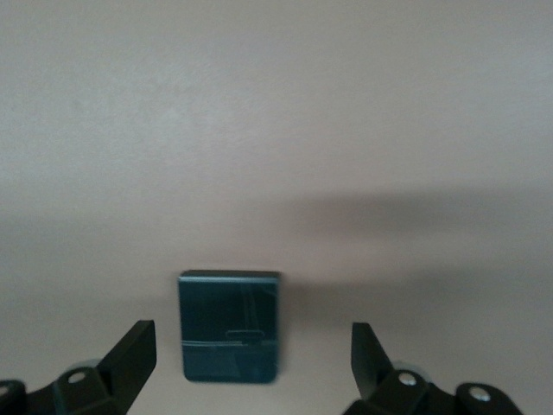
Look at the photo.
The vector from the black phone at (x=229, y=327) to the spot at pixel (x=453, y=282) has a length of 6.6 in.
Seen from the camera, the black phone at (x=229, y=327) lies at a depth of 9.5 in.
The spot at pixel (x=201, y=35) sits 9.0 in from the camera.
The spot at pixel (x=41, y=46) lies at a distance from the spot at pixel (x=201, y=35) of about 4.5 in.
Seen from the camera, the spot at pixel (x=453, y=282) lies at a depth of 9.6 in.
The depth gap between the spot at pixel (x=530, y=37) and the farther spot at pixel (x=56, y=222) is 1.3 in.
